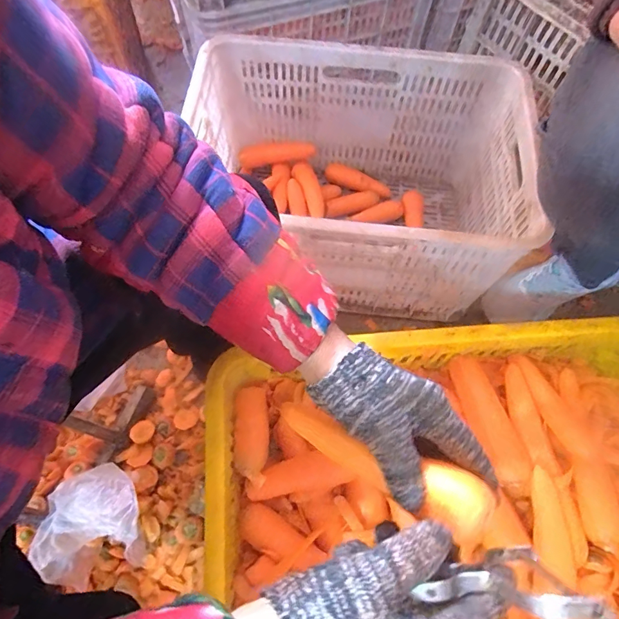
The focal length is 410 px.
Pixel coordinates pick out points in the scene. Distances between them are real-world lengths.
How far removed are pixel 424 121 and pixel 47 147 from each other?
71.1cm

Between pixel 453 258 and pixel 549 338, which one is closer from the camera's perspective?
pixel 549 338

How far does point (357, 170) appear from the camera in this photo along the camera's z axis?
2.912ft

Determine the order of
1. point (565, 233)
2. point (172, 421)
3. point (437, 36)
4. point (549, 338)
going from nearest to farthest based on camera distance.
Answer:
point (549, 338), point (565, 233), point (172, 421), point (437, 36)

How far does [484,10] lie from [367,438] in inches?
32.90

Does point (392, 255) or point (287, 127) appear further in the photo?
point (287, 127)

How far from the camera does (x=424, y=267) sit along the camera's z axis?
2.033ft

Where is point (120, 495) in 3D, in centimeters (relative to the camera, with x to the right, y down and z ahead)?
(-27.2, 26.7, 59.4)

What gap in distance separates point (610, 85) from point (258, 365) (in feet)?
1.48

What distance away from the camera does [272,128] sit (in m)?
0.83

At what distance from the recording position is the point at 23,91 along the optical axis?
0.19 m

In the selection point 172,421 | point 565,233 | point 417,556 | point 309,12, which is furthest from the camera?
point 309,12

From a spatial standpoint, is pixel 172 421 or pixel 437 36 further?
pixel 437 36

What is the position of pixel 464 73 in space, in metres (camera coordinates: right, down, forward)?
(0.251, -0.383, 0.670)

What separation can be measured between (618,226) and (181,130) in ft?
1.50

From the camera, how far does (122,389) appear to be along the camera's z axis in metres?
0.73

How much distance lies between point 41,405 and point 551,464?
486 millimetres

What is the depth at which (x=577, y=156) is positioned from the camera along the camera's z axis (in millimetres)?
415

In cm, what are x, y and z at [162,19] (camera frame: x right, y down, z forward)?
(-39.2, -77.4, 110.2)

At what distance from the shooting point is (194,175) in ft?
0.93

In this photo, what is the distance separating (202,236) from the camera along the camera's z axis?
0.910 ft

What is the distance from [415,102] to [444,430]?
2.132ft

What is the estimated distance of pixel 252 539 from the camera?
461mm
